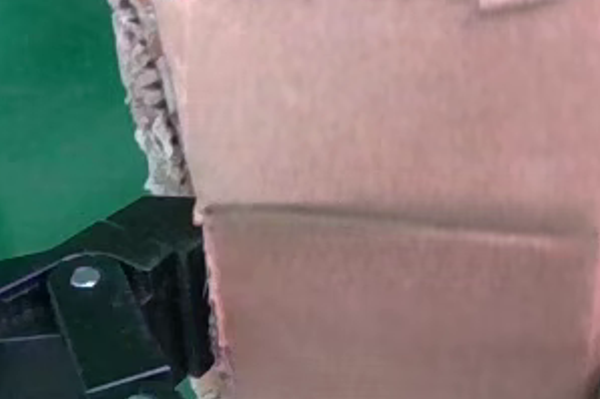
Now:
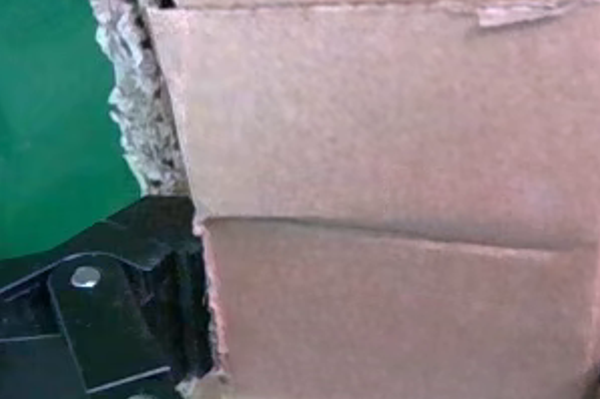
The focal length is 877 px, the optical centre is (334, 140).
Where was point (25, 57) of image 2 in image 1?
[24, 168]
